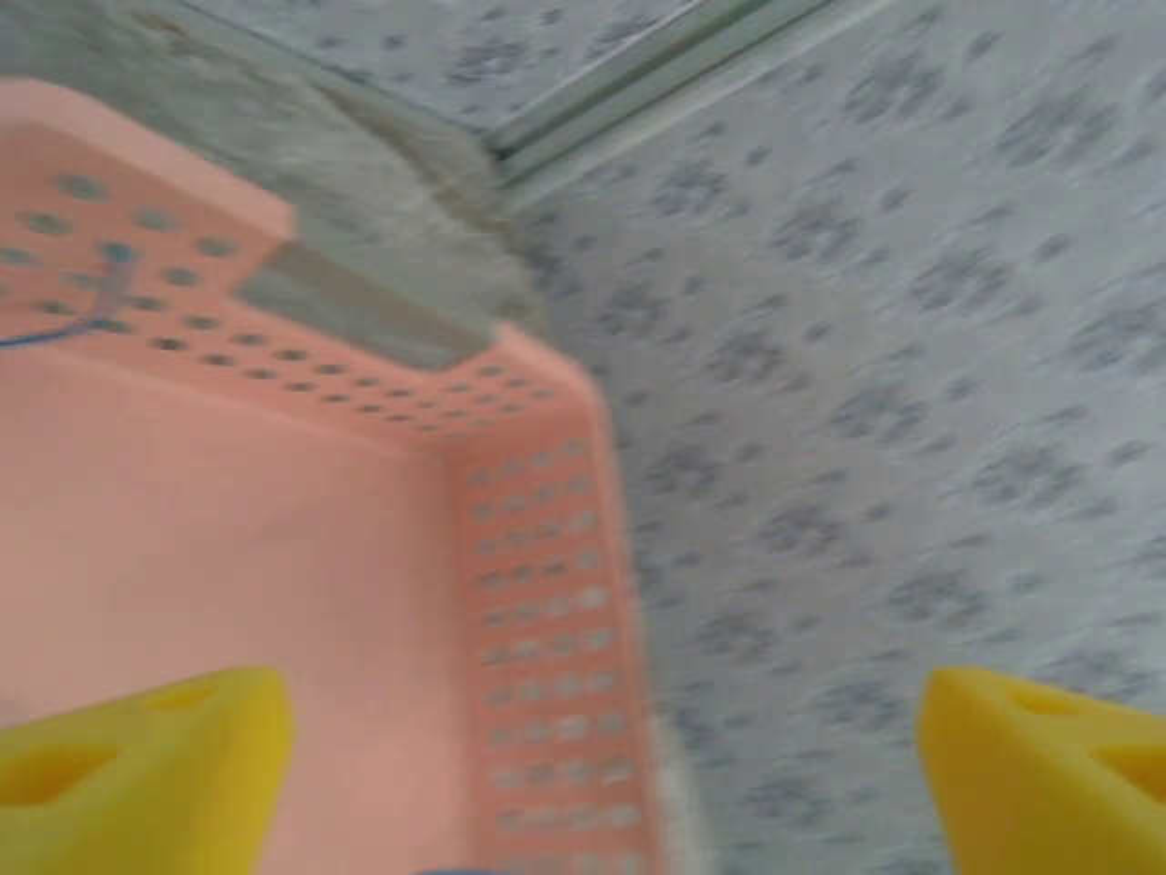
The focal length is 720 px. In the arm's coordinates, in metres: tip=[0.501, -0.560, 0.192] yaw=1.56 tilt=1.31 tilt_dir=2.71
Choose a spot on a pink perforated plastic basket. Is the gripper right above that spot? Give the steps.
Pink perforated plastic basket: at (237, 491)
Where the gripper would land: (46, 811)
Offset right in the image ≈ 0.016 m
Offset up in the image ≈ 0.095 m
Image right, in the arm's axes = (cos(yaw), sin(yaw)) = (cos(1.56), sin(1.56)) = (0.011, 1.000)
Image up, in the arm's axes = (-sin(yaw), cos(yaw)) = (-1.000, 0.011)
Move = offset right × image right + offset up × image up = 0.016 × (0.011, 1.000) + 0.095 × (-1.000, 0.011) = (-0.095, 0.017) m
New position = tip + move = (0.501, -0.560) + (-0.095, 0.017) = (0.406, -0.543) m
Distance to move = √((-0.095)² + 0.017²) = 0.097 m
Lined up (within 0.02 m)? 0.097 ≥ 0.02, so no
